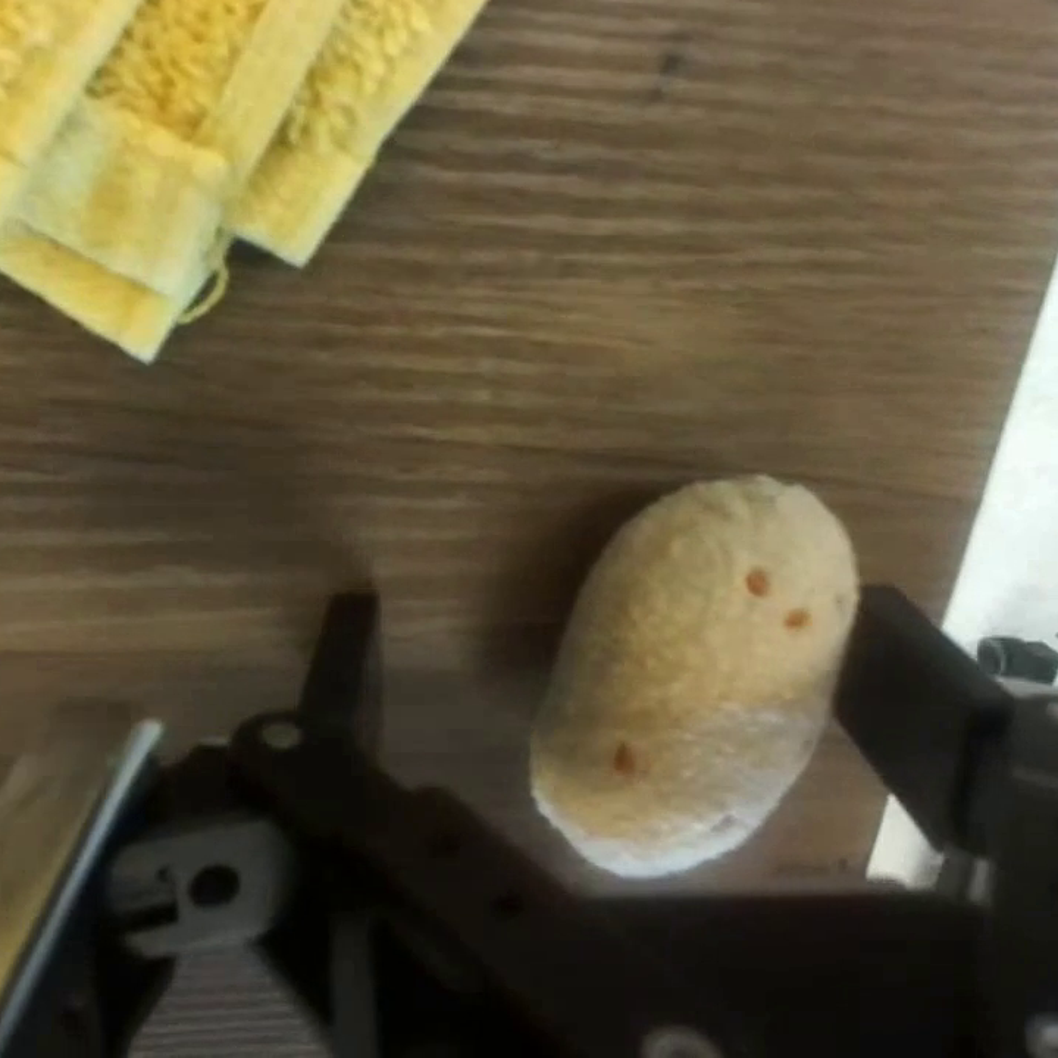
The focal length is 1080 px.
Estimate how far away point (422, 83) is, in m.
0.131
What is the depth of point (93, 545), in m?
0.151
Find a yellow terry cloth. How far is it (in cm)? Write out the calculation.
Position in the image: (373, 83)
Opposite edges: (307, 81), (387, 136)
Apparent size = √((387 - 307)² + (136 - 81)²) = 97 px
Actual size ≈ 1.2 cm
Depth = focal length × actual size / apparent size = 1080 × 1.2 / 97 = 13.4 cm
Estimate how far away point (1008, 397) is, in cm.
17.3
